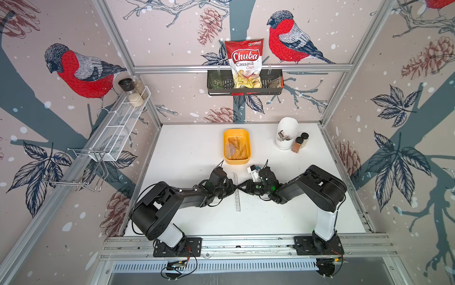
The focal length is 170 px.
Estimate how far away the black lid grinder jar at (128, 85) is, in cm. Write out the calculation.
Opposite edges: (121, 78), (135, 92)
True span: about 9.1 cm
Span in the image = sqrt((135 - 121)^2 + (92 - 78)^2) = 20 px
Distance = focal length * true span / span in the image = 170 * 9.1 / 20 = 77.3 cm
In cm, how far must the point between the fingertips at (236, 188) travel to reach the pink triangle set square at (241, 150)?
25.5
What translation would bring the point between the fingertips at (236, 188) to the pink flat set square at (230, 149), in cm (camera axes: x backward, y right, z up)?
-17.2, -3.1, 19.3
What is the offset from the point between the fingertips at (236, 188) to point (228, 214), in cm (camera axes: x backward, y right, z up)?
7.7, -4.0, -10.3
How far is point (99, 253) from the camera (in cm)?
73.0
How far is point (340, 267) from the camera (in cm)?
68.5
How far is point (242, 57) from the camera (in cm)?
81.7
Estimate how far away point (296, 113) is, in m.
1.241
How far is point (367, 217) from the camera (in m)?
0.865
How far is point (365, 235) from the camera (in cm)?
78.7
